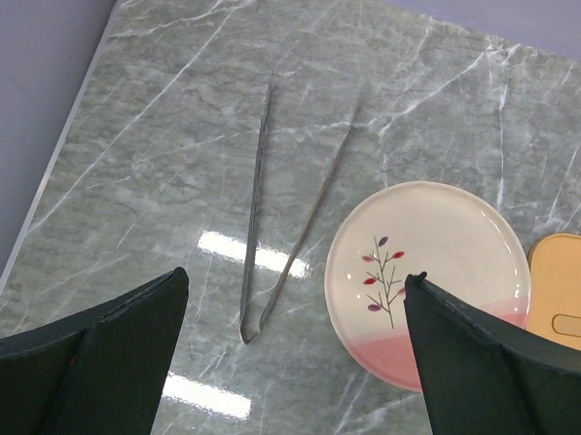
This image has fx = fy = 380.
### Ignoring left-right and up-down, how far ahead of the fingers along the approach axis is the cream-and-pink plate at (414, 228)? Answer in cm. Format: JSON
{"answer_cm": 17.6}

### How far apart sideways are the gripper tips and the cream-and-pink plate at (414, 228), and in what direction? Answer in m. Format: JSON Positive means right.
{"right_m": 0.111}

